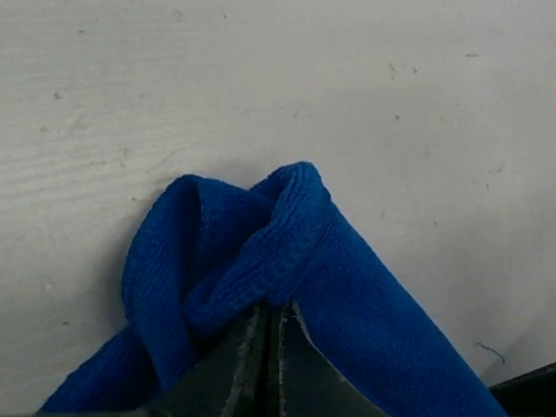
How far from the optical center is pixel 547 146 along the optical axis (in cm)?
28.9

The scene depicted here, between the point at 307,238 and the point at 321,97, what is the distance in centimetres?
7.3

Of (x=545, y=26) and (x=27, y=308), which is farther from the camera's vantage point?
(x=545, y=26)

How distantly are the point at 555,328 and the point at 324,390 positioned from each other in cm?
23.4

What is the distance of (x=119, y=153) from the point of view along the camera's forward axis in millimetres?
152

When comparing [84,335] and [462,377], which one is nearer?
[84,335]

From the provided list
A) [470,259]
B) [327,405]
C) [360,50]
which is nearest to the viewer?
[327,405]

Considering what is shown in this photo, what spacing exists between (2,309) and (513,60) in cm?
26.9

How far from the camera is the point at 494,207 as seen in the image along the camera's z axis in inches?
9.90

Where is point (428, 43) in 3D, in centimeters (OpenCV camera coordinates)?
(6.9, -7.6, 24.0)

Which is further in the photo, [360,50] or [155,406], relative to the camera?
[360,50]

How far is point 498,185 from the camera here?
0.840 feet

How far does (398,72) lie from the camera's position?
22.5 centimetres

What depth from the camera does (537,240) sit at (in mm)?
270

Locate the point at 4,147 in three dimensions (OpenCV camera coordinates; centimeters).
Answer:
(-6.9, -1.5, 13.5)

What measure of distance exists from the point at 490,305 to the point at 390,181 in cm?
8.2

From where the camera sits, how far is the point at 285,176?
0.160 meters

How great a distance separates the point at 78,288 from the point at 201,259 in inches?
1.32

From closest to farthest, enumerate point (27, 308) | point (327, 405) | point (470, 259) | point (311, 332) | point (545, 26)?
point (327, 405)
point (27, 308)
point (311, 332)
point (470, 259)
point (545, 26)

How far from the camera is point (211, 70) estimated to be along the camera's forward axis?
173mm

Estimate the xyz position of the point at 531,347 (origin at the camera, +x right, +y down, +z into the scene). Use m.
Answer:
(0.126, 0.069, 0.253)

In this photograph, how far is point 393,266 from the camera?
0.206 metres

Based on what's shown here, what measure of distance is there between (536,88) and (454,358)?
0.193 metres
